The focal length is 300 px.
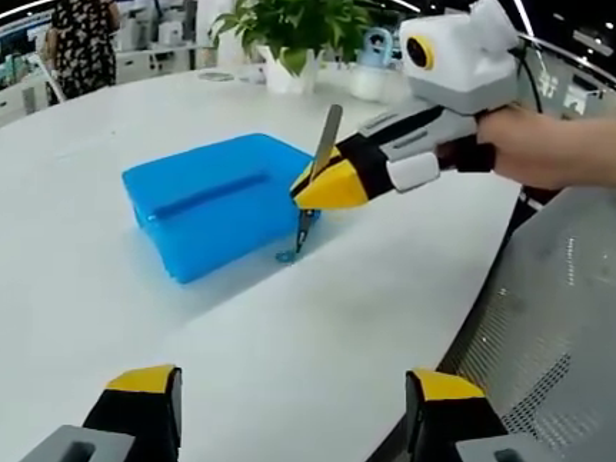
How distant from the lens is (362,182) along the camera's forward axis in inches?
7.51

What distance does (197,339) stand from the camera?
7.24 inches

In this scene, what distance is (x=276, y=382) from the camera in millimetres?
168

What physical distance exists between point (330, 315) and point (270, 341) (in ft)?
0.160

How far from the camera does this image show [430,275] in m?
0.256

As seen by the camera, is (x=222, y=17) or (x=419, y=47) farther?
(x=222, y=17)

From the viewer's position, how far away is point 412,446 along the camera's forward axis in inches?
3.05

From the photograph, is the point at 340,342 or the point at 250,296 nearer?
the point at 340,342

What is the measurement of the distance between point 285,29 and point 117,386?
712mm

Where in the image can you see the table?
(10,283)

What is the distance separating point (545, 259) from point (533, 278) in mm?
24

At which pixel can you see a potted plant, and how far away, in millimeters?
(295, 16), 533 millimeters

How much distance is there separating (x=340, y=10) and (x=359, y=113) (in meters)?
0.258

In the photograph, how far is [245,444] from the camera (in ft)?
0.440

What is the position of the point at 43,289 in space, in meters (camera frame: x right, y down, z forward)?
(-0.230, 0.053, 0.183)

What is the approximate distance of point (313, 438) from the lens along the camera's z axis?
14.2 cm

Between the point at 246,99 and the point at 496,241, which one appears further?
the point at 246,99

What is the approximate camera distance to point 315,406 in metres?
0.158

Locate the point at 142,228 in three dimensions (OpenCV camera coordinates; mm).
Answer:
(-162, -2, 264)
